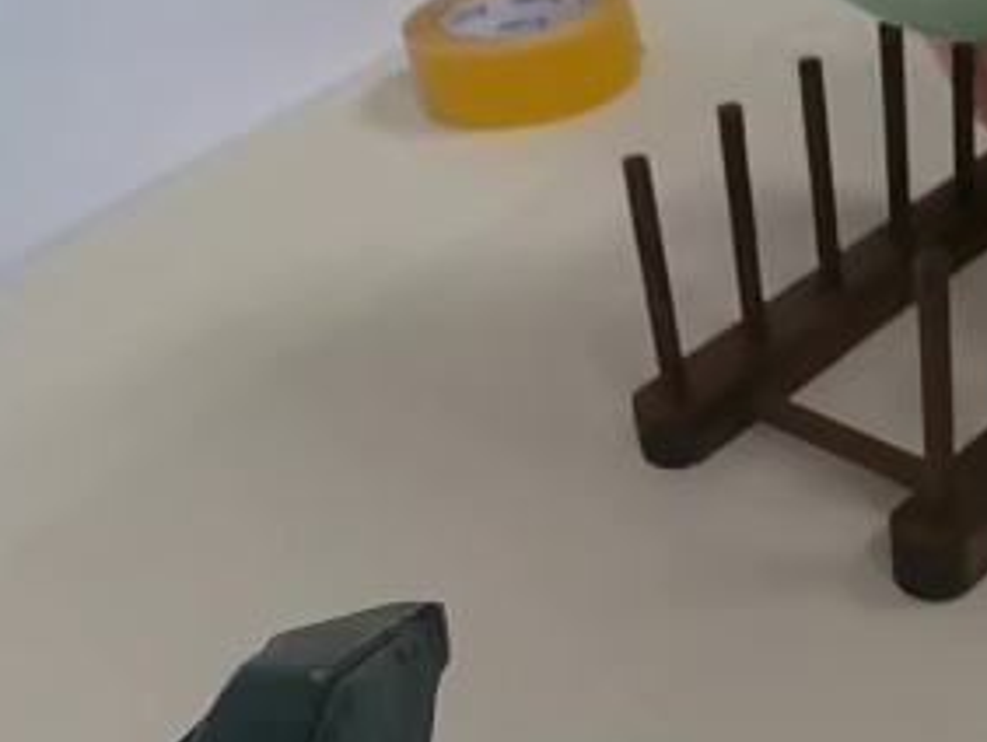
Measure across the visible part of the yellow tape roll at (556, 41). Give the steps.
Real size ≈ 10.3 cm
Edges: (411, 74), (636, 24)
Size in the image = √((636 − 411)² + (74 − 24)²) = 230 px
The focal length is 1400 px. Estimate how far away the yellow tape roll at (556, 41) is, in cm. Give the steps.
Distance from the camera = focal length × real size / size in the image = 1400 × 10.3 / 230 = 62.7 cm
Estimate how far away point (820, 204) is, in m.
0.414
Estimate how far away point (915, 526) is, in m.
0.341
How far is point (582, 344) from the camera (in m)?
0.462
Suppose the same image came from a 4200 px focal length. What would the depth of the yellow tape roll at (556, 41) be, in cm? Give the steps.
Distance from the camera = focal length × real size / size in the image = 4200 × 10.3 / 230 = 188.1 cm
